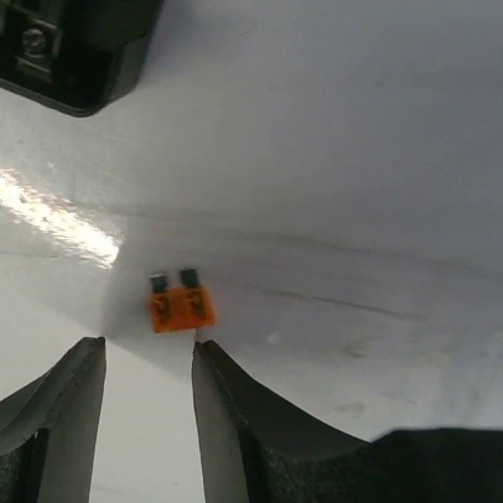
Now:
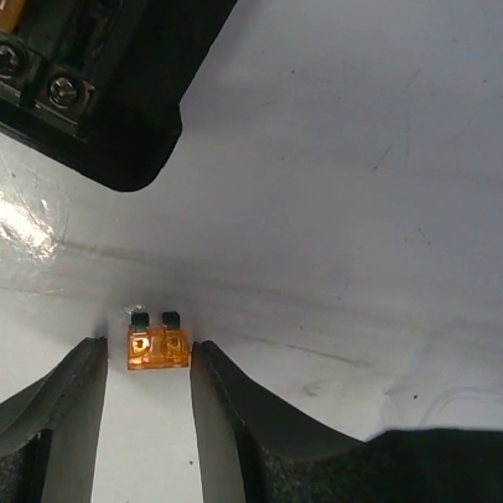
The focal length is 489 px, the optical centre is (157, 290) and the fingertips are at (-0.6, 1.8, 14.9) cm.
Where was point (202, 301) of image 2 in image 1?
[221, 255]
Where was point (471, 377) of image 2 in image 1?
out of view
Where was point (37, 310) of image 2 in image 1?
[59, 274]
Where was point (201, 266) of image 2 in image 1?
[213, 217]
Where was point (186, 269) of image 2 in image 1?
[198, 221]
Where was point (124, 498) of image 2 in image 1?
[171, 479]
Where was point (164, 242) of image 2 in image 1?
[170, 194]
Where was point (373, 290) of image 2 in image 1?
[403, 227]
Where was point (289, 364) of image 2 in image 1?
[325, 321]
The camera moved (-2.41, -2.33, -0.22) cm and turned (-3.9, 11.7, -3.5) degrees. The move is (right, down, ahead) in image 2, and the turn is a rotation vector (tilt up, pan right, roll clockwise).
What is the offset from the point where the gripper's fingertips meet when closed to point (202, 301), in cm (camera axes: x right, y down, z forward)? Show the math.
Match in image 1: (221, 255)
Lens distortion: small
Corrected for the turn = (221, 255) rotated by (3.9, -11.7, 3.5) degrees = (124, 222)
Shift in y = 222 - 301 = -79 px
Pixels from centre = 222 - 290 = -68 px
Depth = (focal length · move down - pixels from centre · move ahead) / shift = (489 · (-2.33) - (-68) · (-0.22)) / (-79) = (-1139.37 - 14.96) / (-79) = -1154.33 / (-79) = 14.6 cm
Right of the camera = (x - centre x) · depth / focal length = (202 - 157) · 14.6 / 489 = 1.3 cm
Down from the camera = (y - centre y) · depth / focal length = (301 - 290) · 14.6 / 489 = 0.3 cm
From the fingertips = (right, down, depth) - fingertips = (1.3, 0.3, 14.6) - (-0.6, 1.8, 14.9) = (1.9, -1.5, -0.3) cm
Between the fingers? maybe
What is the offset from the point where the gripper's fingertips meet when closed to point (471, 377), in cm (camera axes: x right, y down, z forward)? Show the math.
Match in image 1: out of view, so can't triangulate
Estimated depth ≈ 16.6 cm
Right of the camera = (x - centre x) · depth / focal length = (471 - 157) · 16.6 / 489 = 10.7 cm
Down from the camera = (y - centre y) · depth / focal length = (377 - 290) · 16.6 / 489 = 3.0 cm
From the fingertips = (right, down, depth) - fingertips = (10.7, 3.0, 16.6) - (-0.6, 1.8, 14.9) = (11.3, 1.2, 1.7) cm
Between the fingers? no
